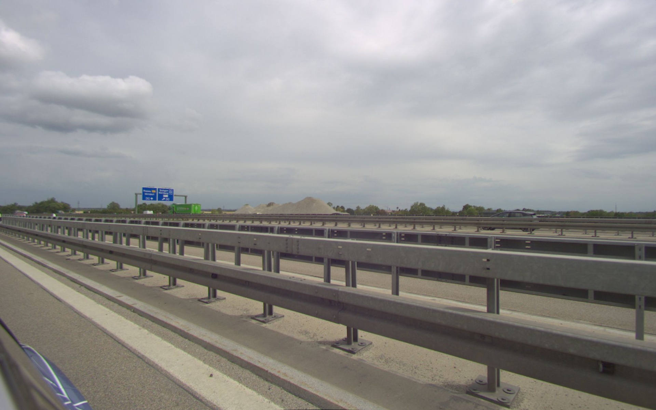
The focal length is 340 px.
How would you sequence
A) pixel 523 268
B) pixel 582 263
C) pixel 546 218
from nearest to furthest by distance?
pixel 582 263
pixel 523 268
pixel 546 218

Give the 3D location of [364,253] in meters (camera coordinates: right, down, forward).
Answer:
(1.44, 1.67, 11.92)

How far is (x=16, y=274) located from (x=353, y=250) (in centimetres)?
957

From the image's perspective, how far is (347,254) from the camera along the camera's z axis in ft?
37.6

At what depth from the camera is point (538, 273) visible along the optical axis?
784 cm

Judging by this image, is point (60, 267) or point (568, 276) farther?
point (60, 267)

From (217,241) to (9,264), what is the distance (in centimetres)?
834

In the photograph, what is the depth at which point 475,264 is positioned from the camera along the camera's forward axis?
30.2 ft

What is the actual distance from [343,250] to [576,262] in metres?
10.7

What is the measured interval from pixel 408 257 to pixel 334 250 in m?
3.11

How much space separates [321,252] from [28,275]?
26.7 feet

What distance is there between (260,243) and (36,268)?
27.8 feet

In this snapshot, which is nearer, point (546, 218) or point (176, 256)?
point (176, 256)

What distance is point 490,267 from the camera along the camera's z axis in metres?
8.73

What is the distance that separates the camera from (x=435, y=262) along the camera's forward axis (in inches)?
374

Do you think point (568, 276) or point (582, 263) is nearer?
point (582, 263)

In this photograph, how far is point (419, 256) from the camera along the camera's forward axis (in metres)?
10.8

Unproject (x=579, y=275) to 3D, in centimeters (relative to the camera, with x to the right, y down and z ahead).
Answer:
(581, 157, 772)

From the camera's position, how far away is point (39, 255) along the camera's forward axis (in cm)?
1106

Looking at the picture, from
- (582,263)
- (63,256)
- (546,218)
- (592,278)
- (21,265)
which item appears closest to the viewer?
(582,263)

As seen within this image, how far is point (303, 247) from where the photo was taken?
13.7m

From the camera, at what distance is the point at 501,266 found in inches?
349

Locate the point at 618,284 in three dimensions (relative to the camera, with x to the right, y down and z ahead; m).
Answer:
(5.83, 1.54, 6.71)
